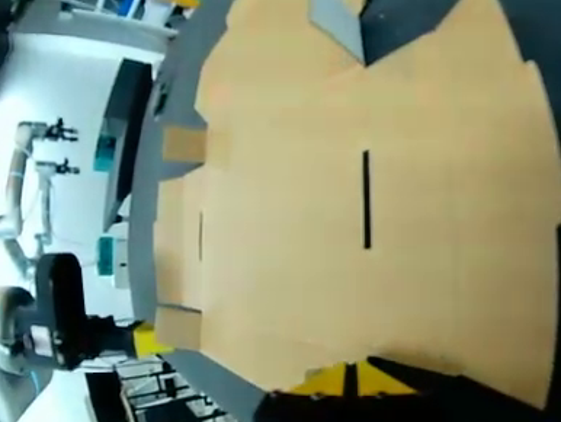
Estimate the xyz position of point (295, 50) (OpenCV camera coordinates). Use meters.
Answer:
(0.005, -0.113, 0.194)

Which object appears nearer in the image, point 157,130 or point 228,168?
point 228,168

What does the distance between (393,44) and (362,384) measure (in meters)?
0.148

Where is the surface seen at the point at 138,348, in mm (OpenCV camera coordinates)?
(-135, 116, 235)

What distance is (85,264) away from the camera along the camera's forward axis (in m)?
2.503

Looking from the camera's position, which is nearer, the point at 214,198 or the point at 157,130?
the point at 214,198

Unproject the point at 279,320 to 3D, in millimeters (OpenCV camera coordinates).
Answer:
(-2, 64, 170)

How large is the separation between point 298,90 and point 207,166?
0.134 m

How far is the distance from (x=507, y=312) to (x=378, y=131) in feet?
0.303

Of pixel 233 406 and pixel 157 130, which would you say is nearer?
pixel 233 406

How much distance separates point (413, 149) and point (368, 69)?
0.179 feet

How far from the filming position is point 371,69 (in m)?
0.136

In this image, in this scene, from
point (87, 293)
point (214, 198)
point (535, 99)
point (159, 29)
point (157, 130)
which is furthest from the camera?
point (159, 29)

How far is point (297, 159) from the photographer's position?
0.568 ft

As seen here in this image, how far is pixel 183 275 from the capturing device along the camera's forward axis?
1.016 ft

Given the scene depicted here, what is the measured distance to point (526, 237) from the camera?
0.073 metres

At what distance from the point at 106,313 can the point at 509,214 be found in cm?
321.0

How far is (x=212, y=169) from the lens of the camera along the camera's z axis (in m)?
0.272

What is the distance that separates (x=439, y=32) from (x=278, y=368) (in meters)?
0.201

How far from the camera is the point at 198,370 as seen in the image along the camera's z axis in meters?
0.282

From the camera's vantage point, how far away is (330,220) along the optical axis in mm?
146

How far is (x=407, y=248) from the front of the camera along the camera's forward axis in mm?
110

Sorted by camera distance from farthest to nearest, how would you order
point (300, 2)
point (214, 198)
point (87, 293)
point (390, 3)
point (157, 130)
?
point (87, 293)
point (157, 130)
point (214, 198)
point (300, 2)
point (390, 3)
